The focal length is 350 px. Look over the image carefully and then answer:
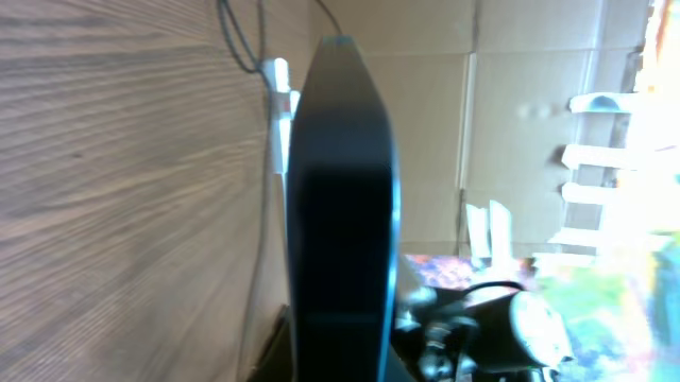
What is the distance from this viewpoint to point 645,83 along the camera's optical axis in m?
0.876

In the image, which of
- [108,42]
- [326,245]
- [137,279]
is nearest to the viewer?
[326,245]

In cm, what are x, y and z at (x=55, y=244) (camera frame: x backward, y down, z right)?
(-21.9, 3.4, -18.3)

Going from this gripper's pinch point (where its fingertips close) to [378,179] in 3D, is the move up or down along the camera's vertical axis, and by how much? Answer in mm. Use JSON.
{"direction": "up", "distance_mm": 35}

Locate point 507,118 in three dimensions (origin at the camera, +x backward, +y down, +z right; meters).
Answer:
(-0.938, -0.201, 0.454)

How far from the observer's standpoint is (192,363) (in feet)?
1.232

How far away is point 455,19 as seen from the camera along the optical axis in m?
0.883

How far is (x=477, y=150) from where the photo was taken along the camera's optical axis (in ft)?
3.190

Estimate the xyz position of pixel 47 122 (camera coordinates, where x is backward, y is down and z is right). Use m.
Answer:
(-0.213, -0.043, -0.183)

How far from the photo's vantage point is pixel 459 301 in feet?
0.980

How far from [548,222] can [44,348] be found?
1136mm

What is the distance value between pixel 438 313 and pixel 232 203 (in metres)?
0.308

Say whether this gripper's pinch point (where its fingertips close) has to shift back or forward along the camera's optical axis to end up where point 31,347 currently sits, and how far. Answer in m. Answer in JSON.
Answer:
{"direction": "forward", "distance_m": 0.109}

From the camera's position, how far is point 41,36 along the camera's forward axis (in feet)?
0.689

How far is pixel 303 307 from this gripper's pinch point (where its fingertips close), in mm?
46

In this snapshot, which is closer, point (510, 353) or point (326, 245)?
point (326, 245)

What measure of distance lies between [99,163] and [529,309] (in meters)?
0.348

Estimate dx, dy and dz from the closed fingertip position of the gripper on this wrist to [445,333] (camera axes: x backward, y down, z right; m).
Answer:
(-0.185, 0.082, 0.087)

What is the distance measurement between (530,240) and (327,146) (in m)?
1.157

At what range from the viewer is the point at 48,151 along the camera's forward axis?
8.40 inches

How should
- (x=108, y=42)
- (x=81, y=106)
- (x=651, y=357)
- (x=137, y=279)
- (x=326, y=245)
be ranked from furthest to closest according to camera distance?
(x=651, y=357) > (x=137, y=279) > (x=108, y=42) > (x=81, y=106) > (x=326, y=245)

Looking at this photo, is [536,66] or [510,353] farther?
[536,66]

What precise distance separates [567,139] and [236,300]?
3.089 ft

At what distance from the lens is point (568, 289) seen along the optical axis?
1080mm

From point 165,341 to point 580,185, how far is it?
1.081 metres

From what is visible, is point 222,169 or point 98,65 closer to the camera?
point 98,65

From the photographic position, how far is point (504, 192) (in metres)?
1.002
